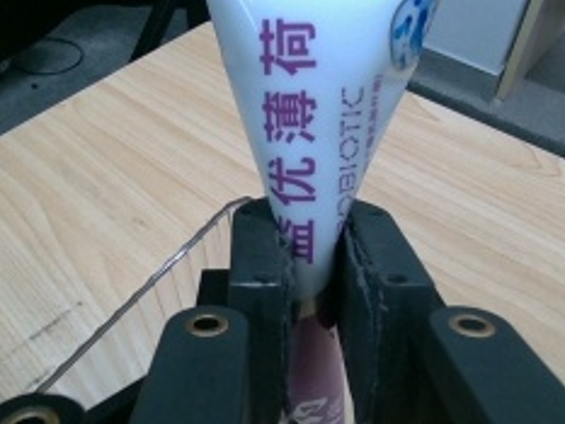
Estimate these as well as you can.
**Question:** Estimate the camera's range to the white tube at (x=318, y=64). Measure in centimeters. No need to be exact. Don't use digits.
**Answer:** seven centimetres

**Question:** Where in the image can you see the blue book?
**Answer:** no blue book in view

**Question:** Depth of the point at (x=168, y=115) from the viewer? Measure in centimeters. No need to be exact. Don't use digits.
**Answer:** thirty-six centimetres

**Question:** Which is more close to camera, the point at (x=469, y=93) or the point at (x=306, y=6)?
**Answer:** the point at (x=306, y=6)

